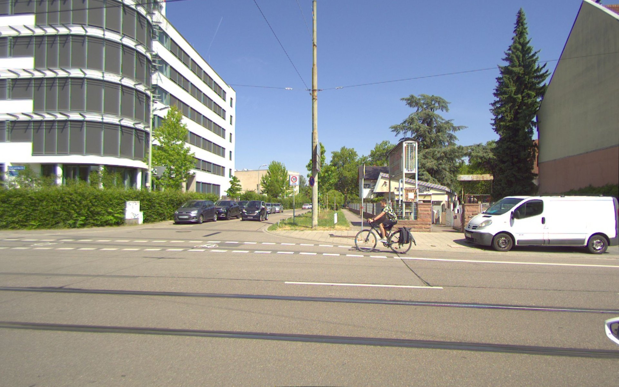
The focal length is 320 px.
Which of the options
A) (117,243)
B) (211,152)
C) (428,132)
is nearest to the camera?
(117,243)

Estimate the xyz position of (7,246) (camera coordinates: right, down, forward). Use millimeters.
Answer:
(-9572, 1523, 9973)

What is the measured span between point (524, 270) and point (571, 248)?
6150 mm

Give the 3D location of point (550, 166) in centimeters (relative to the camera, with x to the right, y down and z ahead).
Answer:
(2054, -238, 2734)

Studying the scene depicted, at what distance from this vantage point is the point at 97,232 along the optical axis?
1411 centimetres

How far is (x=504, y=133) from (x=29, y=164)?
40.8 metres

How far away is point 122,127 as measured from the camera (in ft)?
82.0

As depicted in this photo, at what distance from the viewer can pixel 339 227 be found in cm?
1643

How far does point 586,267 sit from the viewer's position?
26.8ft

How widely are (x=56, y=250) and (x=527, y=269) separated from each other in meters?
12.8

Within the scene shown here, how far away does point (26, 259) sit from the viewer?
314 inches

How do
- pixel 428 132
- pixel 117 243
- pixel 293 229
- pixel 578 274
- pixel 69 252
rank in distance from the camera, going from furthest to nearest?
pixel 428 132, pixel 293 229, pixel 117 243, pixel 69 252, pixel 578 274

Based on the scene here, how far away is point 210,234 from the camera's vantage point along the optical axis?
14.0m

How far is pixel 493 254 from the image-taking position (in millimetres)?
10290

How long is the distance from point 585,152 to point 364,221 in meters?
16.9

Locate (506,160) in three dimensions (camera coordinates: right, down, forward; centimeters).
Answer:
(1875, -327, 3068)

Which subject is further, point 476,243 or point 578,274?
point 476,243

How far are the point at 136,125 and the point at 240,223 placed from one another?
14.0 metres

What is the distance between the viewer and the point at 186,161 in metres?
26.1

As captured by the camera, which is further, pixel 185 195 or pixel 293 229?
pixel 185 195

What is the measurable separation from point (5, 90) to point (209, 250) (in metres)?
26.3

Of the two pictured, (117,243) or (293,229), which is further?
(293,229)

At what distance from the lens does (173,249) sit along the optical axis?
973cm
